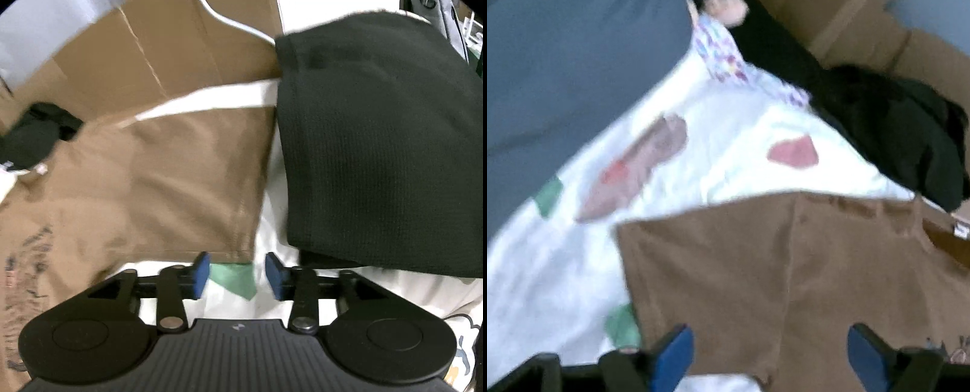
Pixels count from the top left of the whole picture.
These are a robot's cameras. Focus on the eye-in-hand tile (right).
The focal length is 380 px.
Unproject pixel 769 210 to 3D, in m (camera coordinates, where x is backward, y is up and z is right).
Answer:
(-0.428, -0.016, 0.046)

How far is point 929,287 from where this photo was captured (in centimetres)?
43.3

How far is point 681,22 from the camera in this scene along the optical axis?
0.43 m

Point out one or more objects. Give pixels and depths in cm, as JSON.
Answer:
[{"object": "crumpled black garment", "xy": [896, 127], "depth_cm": 51.9}, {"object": "brown T-shirt", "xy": [855, 286], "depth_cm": 41.1}, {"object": "grey cushion", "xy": [496, 49], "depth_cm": 25.6}, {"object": "white patterned bedsheet", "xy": [531, 296], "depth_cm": 35.3}]

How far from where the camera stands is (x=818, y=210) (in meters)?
0.44

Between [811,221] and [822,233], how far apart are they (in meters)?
0.02

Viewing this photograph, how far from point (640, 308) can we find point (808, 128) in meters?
0.32

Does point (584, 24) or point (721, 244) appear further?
point (721, 244)

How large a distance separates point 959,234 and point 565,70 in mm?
557

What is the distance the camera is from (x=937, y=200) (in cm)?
53.8

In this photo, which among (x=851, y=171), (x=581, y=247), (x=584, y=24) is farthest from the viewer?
(x=851, y=171)

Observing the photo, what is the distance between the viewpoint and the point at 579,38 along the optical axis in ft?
1.06

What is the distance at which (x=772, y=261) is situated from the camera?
1.324ft

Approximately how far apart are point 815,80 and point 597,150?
38.1 centimetres

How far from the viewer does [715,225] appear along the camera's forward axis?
0.42 m

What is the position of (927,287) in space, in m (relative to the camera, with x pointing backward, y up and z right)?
(-0.433, -0.114, 0.255)

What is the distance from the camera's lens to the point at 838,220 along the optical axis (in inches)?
17.77

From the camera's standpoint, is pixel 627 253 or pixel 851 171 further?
pixel 851 171
